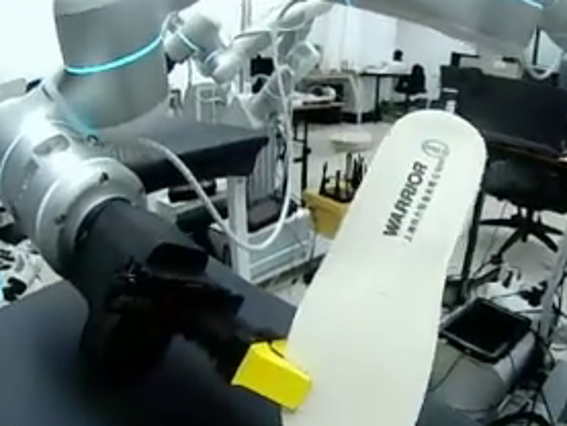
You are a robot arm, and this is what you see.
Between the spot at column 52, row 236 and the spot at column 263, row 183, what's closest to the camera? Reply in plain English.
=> The spot at column 52, row 236 is nearer the lens.
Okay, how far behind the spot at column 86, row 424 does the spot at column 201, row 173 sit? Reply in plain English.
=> 103.7 centimetres, approximately.
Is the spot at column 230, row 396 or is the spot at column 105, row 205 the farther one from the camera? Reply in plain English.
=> Farther: the spot at column 230, row 396
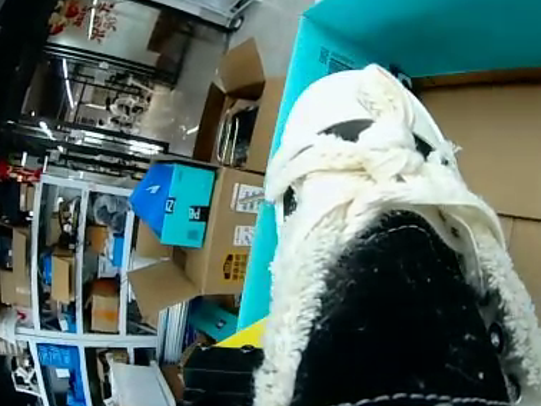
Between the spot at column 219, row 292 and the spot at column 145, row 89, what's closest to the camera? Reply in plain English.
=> The spot at column 219, row 292 is nearer the lens.
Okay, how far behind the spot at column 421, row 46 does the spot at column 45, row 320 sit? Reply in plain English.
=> 154.0 centimetres, approximately.
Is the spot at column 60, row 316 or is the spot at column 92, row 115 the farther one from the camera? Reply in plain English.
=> Farther: the spot at column 92, row 115
